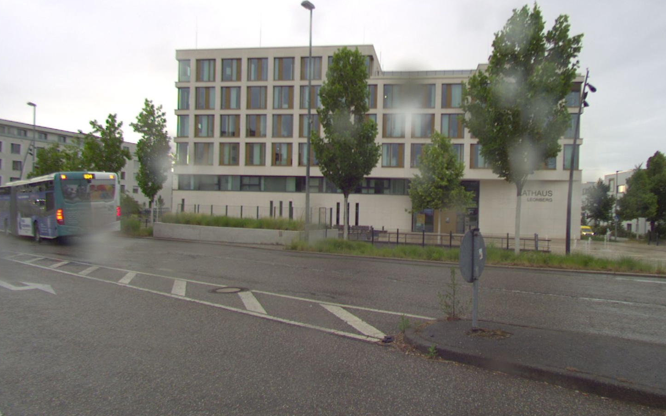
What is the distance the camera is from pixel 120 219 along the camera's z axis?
68.3ft

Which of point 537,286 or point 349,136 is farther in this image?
point 349,136

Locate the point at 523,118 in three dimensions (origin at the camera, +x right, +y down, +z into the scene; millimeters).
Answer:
(5862, -2658, 13677)

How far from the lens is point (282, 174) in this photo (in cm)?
5367

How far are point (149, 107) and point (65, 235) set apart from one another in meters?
9.52

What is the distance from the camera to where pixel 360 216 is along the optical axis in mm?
52981

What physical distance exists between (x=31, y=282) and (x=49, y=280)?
1.11 feet

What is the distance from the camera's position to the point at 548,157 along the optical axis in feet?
47.5

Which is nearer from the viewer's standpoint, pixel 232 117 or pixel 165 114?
pixel 165 114

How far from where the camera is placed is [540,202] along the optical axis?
48.4 m

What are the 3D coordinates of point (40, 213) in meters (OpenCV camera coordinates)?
(-14.49, 0.27, 23.68)

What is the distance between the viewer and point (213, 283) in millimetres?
9786

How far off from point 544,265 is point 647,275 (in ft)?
7.90

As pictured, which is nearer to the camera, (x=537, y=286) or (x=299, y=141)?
(x=537, y=286)

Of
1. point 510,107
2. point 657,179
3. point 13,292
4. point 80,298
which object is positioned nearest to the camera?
point 80,298

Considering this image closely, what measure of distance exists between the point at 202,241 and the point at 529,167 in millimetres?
15140

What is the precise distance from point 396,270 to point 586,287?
179 inches

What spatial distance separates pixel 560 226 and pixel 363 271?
42.9 meters

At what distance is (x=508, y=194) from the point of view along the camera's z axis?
4987 cm

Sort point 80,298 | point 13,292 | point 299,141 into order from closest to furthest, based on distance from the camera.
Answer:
1. point 80,298
2. point 13,292
3. point 299,141

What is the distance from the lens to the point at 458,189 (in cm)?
2860

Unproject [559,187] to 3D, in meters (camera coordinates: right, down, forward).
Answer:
(24.37, -2.19, 47.66)

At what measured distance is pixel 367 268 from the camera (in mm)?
12493
